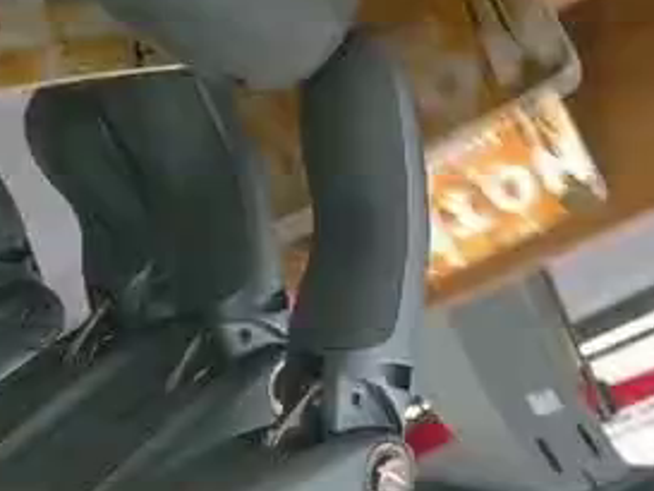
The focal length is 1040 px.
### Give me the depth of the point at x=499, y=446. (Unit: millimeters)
1279 millimeters

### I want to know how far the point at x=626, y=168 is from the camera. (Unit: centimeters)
23.3 centimeters

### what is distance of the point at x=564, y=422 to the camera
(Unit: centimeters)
131.6 centimeters

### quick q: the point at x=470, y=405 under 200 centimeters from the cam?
yes

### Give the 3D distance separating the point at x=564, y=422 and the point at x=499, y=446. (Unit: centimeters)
9.9 centimeters

